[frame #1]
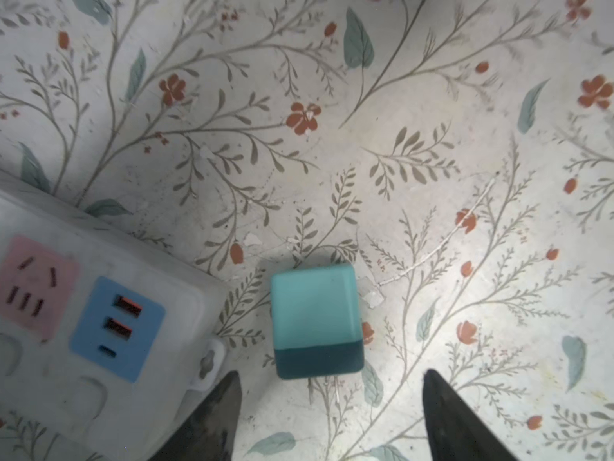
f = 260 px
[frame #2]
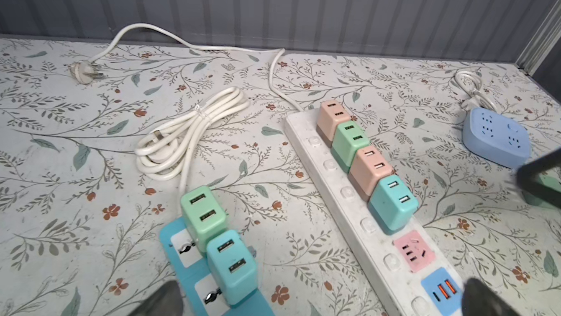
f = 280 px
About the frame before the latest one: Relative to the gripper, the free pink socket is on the left.
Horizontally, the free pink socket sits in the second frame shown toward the right.
